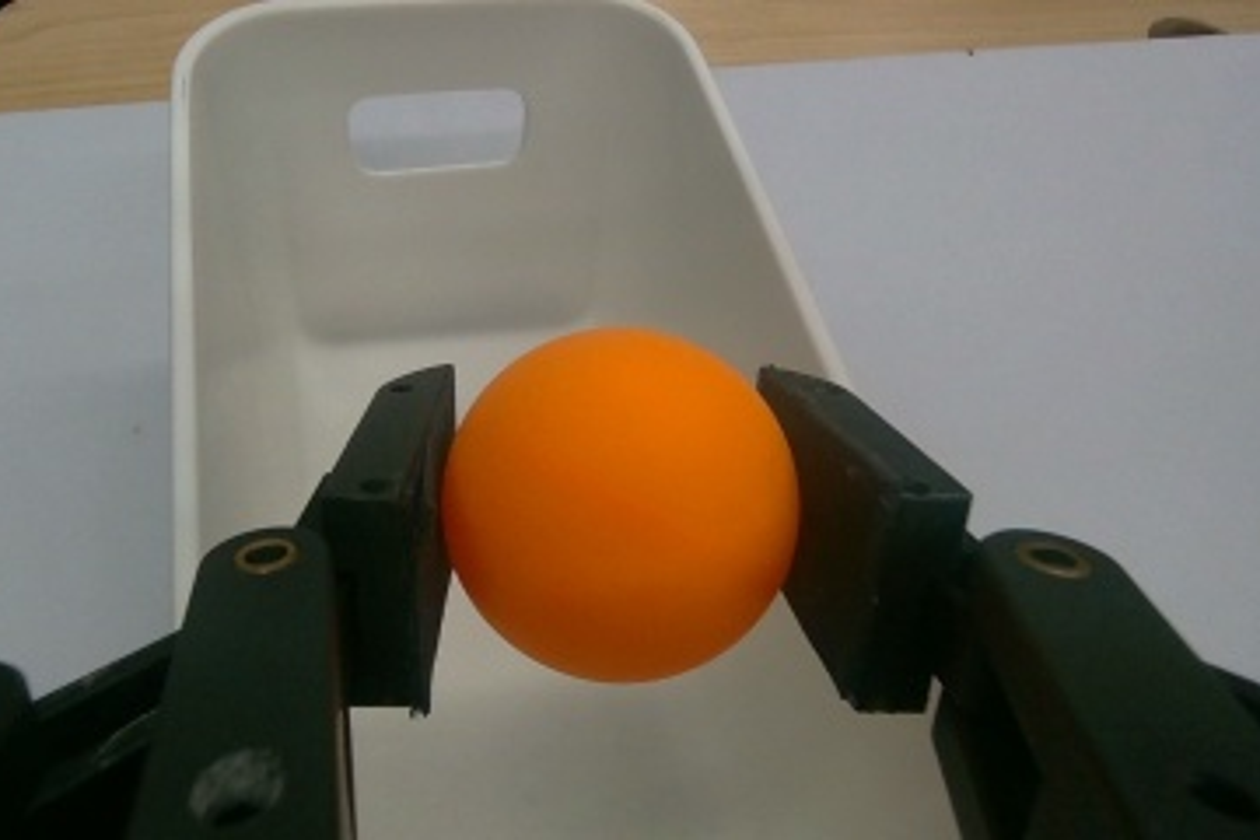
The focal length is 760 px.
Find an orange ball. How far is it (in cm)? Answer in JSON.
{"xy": [624, 509], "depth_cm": 8.1}
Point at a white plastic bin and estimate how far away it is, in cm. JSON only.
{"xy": [362, 271], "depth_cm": 20.6}
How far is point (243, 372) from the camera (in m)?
0.153
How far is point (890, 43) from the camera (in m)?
0.354
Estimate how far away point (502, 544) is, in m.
0.084
